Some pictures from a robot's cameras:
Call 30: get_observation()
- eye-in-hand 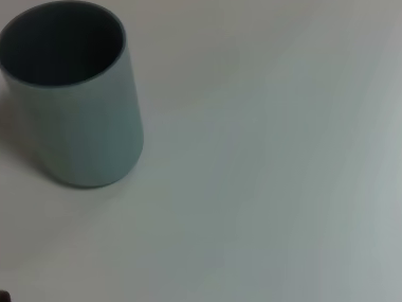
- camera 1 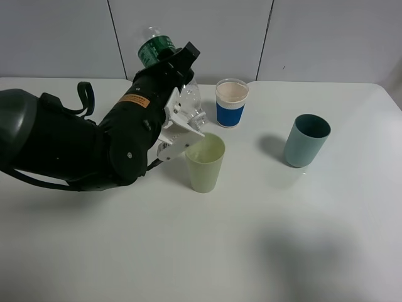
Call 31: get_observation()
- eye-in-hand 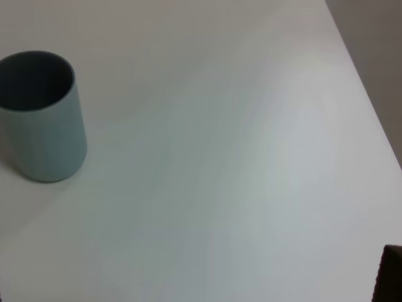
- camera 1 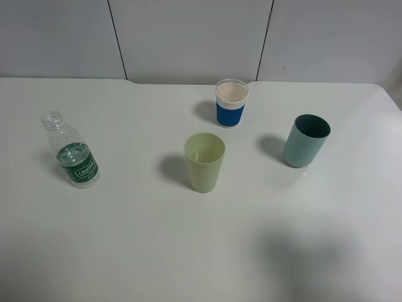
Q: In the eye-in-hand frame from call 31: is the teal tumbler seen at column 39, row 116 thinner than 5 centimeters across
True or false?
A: False.
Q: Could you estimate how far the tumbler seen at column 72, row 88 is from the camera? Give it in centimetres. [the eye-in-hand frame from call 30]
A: ~30.9 centimeters.
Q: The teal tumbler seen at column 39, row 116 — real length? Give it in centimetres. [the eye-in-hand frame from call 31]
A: ~10.9 centimeters.
